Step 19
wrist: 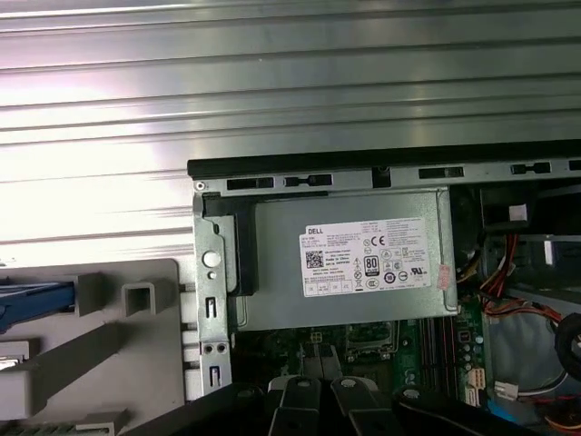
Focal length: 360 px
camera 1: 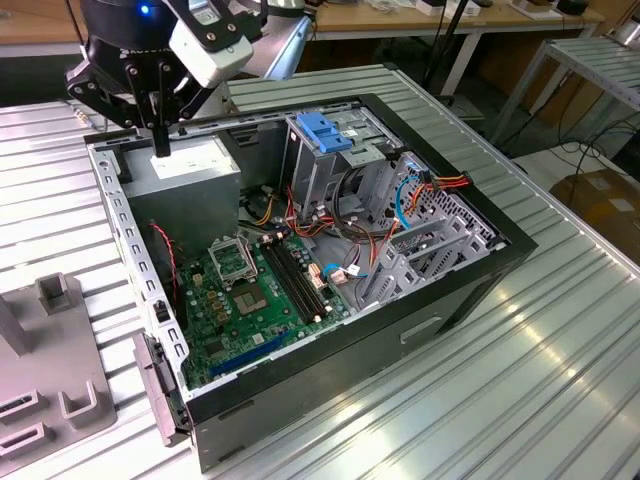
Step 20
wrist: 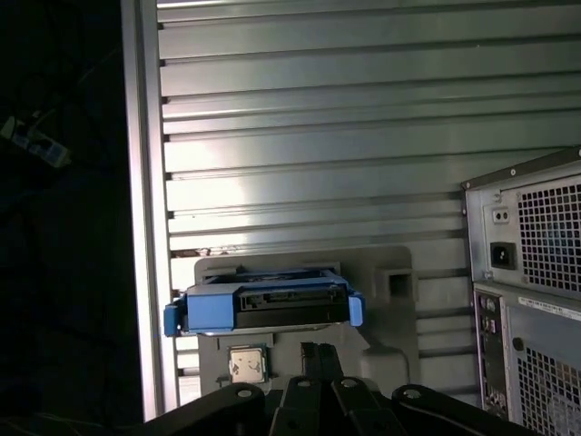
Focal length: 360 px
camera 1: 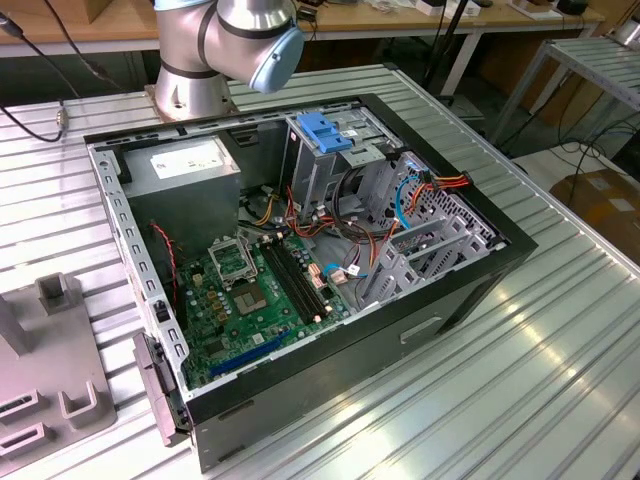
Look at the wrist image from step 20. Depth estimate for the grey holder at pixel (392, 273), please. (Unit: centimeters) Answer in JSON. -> {"value_cm": 32.1}
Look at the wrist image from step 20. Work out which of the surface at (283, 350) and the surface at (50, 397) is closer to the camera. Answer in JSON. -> {"value": "surface at (283, 350)"}
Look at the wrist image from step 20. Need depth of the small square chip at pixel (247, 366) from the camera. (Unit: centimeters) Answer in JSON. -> {"value_cm": 34.0}
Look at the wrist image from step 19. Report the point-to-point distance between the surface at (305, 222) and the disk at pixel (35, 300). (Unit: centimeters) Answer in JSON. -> {"value_cm": 22.3}
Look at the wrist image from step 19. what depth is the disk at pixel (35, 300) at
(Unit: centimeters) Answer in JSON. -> {"value_cm": 27.5}
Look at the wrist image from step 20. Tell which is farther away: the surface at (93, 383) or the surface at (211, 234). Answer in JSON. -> {"value": "surface at (93, 383)"}
